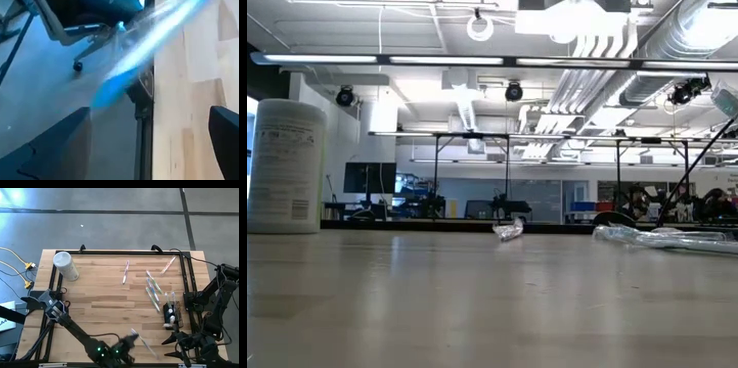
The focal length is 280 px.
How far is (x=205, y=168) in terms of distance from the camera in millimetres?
301

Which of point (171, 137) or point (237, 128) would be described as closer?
point (237, 128)

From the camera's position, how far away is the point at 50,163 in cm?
6.5

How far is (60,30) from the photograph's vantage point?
1438mm

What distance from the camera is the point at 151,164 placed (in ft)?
1.086

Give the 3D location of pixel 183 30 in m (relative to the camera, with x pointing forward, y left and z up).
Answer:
(0.449, -0.107, 0.099)

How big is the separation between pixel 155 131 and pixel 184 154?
50 millimetres

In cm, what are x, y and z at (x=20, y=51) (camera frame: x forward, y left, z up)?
(228.8, 81.6, 32.0)

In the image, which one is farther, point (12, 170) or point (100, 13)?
point (100, 13)

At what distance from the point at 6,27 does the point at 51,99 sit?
131.7 cm

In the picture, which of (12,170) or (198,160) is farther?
(198,160)

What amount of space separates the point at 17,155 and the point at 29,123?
5.633 ft

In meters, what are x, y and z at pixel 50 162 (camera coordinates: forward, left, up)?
(0.065, 0.016, -0.017)

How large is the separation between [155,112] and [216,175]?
0.372 ft

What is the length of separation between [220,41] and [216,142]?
338mm

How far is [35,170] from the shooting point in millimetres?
61

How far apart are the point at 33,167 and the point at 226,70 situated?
34.8cm

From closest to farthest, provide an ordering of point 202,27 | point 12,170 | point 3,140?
point 12,170 → point 202,27 → point 3,140

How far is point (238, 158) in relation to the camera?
0.084 meters

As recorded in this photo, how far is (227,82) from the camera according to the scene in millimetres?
355

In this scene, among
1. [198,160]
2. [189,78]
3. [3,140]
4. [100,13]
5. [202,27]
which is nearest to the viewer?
[198,160]

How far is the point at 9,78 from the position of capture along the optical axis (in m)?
2.105

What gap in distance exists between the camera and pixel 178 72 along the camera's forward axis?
0.399 metres
